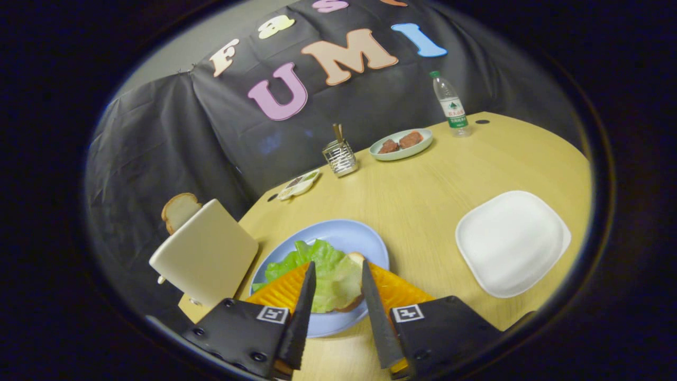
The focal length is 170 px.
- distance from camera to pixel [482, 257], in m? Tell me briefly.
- The range from the camera to pixel [482, 257] is 0.125 metres.
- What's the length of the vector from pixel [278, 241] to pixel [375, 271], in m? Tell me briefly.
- The estimated distance from pixel [375, 271] to pixel [278, 241] is 0.310 metres.
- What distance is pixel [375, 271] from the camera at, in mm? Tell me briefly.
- Pixel [375, 271] appears at a camera distance of 127 millimetres.
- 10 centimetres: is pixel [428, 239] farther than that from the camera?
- yes
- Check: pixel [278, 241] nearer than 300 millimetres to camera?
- no
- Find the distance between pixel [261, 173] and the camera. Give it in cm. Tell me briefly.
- Measured from the camera, pixel [261, 173] is 95.6 centimetres away.
